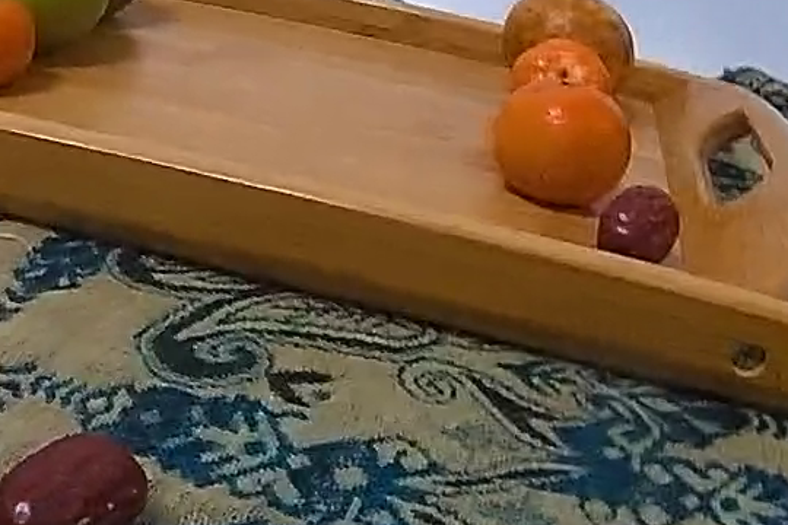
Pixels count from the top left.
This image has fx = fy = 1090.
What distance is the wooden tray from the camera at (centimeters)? 34.1
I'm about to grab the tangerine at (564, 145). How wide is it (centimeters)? 4.1
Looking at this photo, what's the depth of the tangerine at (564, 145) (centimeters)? 30.1
